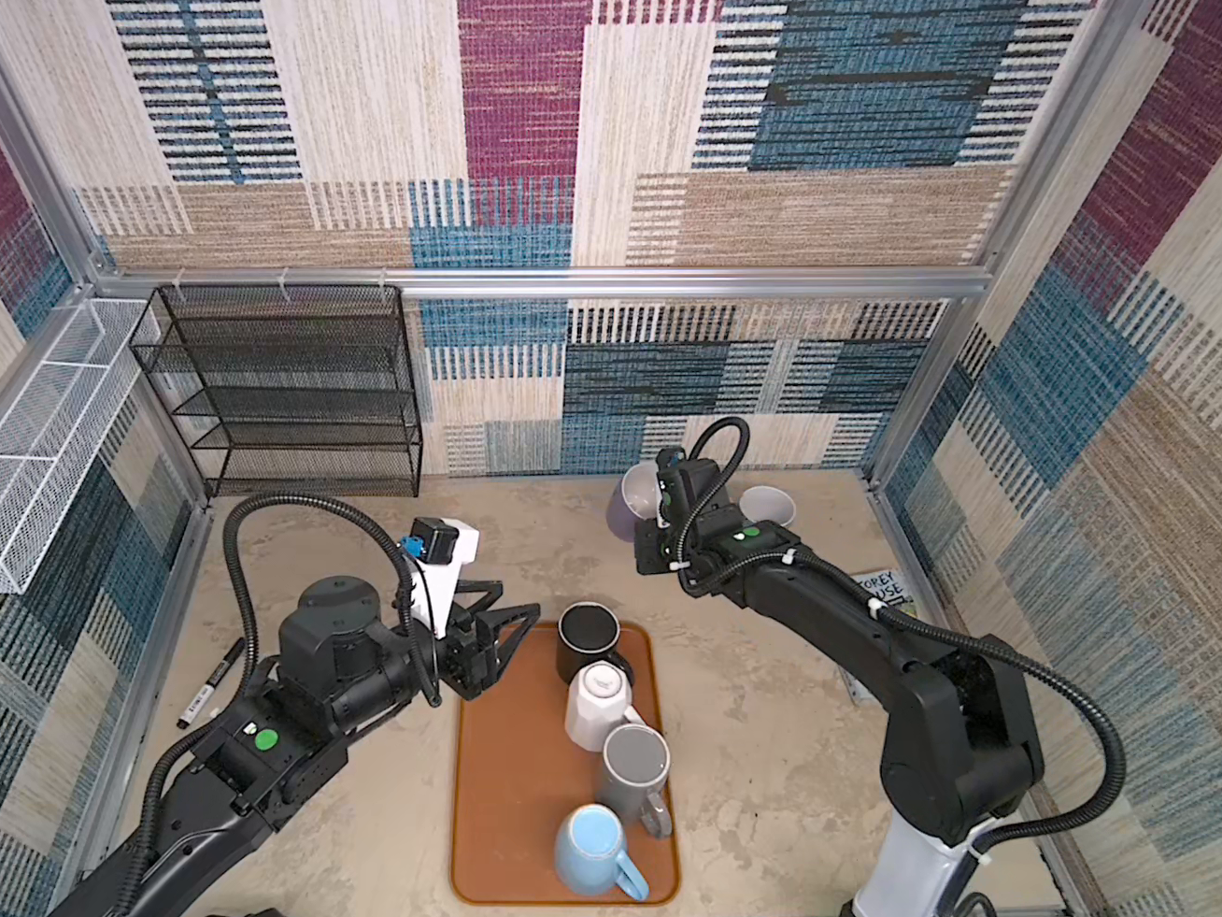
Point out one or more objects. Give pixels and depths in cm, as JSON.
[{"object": "grey mug", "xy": [636, 758], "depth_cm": 79.3}, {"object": "white mug", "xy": [600, 693], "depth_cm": 84.8}, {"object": "black wire shelf rack", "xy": [247, 374], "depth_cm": 110.6}, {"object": "black mug", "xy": [588, 630], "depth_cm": 92.2}]
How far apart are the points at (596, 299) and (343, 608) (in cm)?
70.1
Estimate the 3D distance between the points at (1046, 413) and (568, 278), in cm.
63.1
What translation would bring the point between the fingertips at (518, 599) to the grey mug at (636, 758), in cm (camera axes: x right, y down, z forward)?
13.3, 18.7, 13.6
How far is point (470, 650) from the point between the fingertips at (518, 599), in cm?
10.8
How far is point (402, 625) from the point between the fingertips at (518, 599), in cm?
13.3
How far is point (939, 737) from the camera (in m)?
0.483
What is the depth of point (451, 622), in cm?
58.0
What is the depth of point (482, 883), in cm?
81.5
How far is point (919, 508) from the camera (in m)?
1.166
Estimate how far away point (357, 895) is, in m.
0.819
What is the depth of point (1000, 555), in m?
0.972
